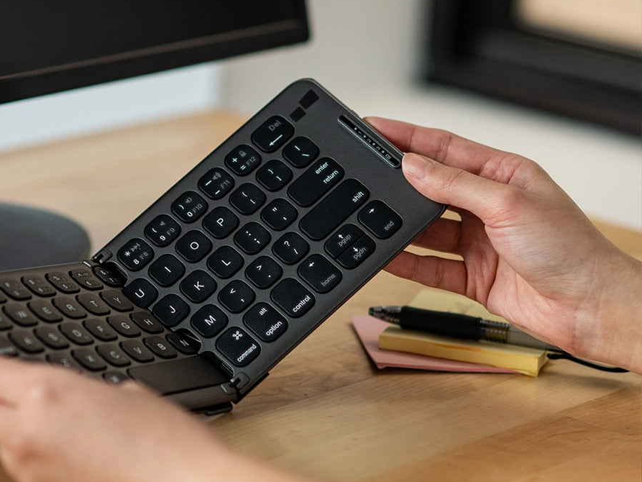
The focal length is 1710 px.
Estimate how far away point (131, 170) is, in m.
1.144
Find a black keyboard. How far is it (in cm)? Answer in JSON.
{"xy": [207, 261], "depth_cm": 82.9}
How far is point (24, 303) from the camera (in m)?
0.782
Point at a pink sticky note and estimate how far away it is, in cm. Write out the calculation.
Pixel: (406, 358)
Endpoints: (351, 324), (513, 372)
Size in pixels = sqrt((513 - 351)^2 + (372 - 324)^2) = 169 px
Real size: about 8.5 cm
Depth = focal length * real size / size in pixels = 1710 * 8.5 / 169 = 86.0 cm
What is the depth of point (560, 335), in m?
0.854
